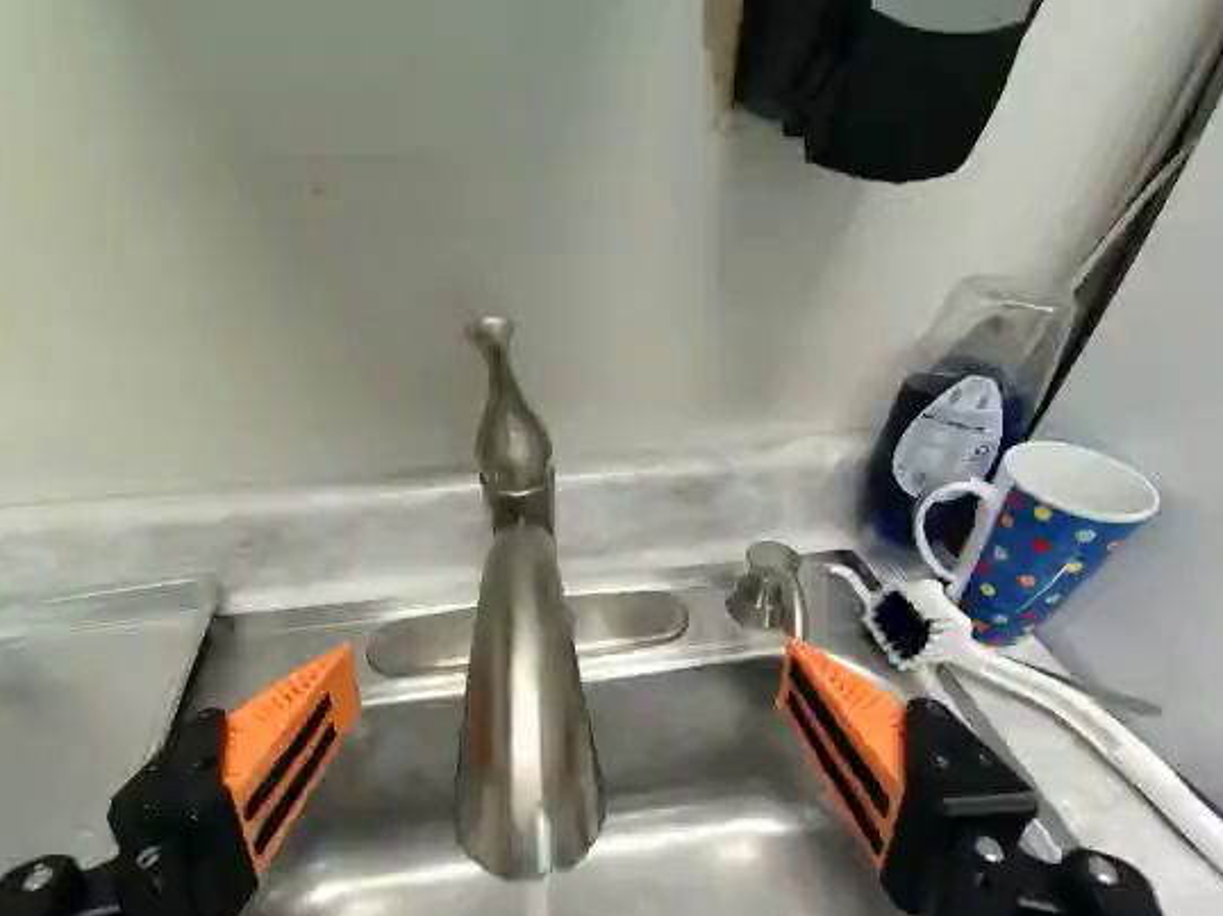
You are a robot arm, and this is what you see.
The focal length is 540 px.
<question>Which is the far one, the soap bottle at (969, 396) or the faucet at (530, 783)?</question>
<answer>The soap bottle</answer>
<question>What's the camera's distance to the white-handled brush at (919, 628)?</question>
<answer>39.4cm</answer>
